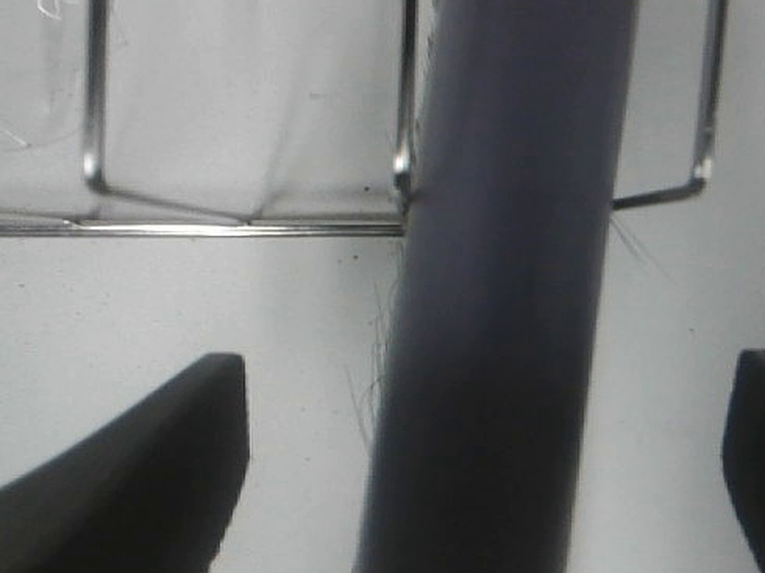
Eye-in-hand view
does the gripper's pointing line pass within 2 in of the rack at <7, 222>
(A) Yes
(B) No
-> (B) No
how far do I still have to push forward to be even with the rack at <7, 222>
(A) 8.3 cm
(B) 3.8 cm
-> (A) 8.3 cm
